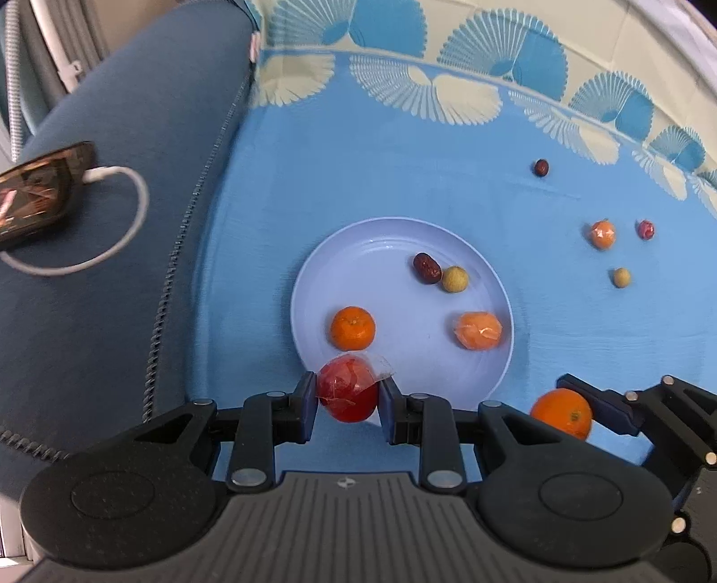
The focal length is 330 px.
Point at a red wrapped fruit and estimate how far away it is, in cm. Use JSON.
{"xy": [347, 393], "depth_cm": 12.8}
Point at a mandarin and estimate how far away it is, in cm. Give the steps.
Pixel: (353, 328)
Edges: (328, 329), (375, 327)
Span in the image = √((375 − 328)² + (329 − 327)²) = 47 px
Actual span ≈ 3.8 cm
Depth = focal length × actual span ÷ span in the image = 330 × 3.8 ÷ 47 = 26.7 cm
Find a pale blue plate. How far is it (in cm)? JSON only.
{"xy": [448, 381], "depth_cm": 27.0}
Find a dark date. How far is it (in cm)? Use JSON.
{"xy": [541, 167], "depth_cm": 39.3}
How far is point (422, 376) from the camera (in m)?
0.272
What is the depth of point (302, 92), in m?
0.444
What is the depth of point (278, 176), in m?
0.359
